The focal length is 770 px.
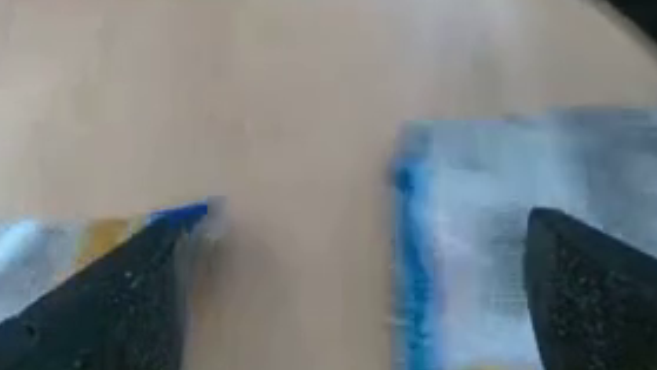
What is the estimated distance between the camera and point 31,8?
1.034 feet

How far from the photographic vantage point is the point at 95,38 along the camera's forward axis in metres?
0.30

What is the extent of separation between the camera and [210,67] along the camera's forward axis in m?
0.28

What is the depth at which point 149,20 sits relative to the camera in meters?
0.30

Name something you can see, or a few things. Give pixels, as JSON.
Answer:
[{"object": "packet", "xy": [636, 225]}]

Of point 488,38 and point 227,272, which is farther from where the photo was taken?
point 488,38

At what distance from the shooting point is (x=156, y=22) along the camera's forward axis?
11.73 inches

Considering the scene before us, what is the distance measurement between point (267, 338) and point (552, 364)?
11.6 cm

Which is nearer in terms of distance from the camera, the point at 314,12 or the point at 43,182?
the point at 43,182

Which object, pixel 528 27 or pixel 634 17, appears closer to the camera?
pixel 634 17

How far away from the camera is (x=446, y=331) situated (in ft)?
0.62

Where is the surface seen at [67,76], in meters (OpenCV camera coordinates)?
(-0.100, -0.041, 0.285)

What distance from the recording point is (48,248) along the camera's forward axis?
7.52 inches

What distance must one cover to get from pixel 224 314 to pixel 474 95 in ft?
0.35

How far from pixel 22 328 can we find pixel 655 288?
0.07m

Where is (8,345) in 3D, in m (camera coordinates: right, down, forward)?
(-0.029, 0.014, 0.068)

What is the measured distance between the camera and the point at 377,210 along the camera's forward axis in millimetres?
228
